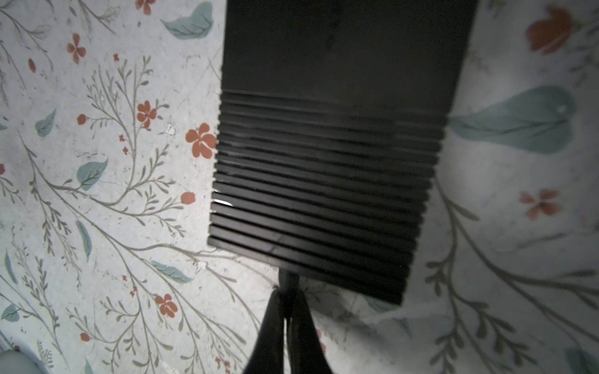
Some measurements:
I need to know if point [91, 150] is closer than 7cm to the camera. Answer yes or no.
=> No.
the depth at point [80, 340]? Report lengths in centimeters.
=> 15.9cm.
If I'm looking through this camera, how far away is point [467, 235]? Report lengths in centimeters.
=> 7.6cm.
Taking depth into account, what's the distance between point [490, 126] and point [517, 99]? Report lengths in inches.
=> 0.4in.
